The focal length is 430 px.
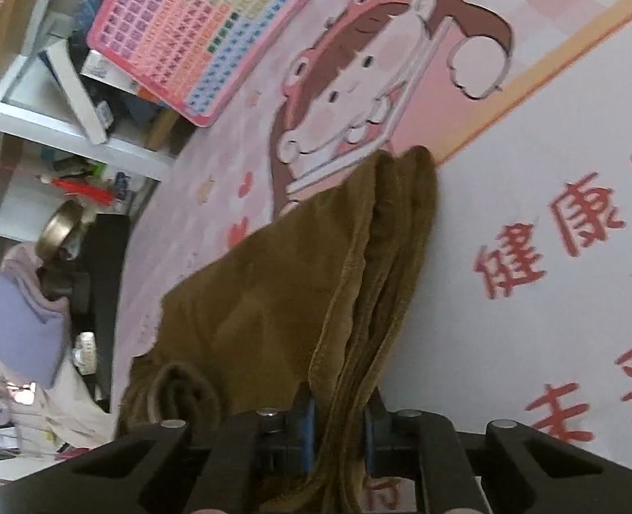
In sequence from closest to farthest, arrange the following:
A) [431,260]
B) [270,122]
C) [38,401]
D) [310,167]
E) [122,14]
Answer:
[431,260] → [310,167] → [270,122] → [122,14] → [38,401]

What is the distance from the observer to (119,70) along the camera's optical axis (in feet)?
1.645

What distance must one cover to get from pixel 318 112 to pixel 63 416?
2.609ft

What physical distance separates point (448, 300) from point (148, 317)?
44.6 centimetres

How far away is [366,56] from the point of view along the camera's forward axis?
0.281 m

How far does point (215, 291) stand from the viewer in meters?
0.299

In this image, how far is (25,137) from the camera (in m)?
0.525

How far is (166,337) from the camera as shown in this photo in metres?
0.348

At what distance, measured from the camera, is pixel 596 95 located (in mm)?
139

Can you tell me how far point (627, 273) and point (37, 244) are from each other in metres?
0.931

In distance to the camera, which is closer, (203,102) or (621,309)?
(621,309)

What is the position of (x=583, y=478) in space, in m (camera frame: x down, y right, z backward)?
(0.037, 0.046, -0.057)

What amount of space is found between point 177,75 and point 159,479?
20.07 inches

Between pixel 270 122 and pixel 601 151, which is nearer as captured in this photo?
pixel 601 151

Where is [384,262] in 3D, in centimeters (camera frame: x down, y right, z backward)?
(0.2, 2.6, -16.4)

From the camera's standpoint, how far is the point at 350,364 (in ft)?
0.468

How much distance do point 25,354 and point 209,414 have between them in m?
0.616

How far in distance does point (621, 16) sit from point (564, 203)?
9.6 centimetres

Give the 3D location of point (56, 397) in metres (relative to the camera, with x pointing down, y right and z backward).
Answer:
(0.257, -0.502, -0.694)

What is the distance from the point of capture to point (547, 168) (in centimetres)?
15.2

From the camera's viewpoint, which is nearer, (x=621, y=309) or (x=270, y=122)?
(x=621, y=309)

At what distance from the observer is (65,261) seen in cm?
78.2

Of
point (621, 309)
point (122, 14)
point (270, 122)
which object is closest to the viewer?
point (621, 309)
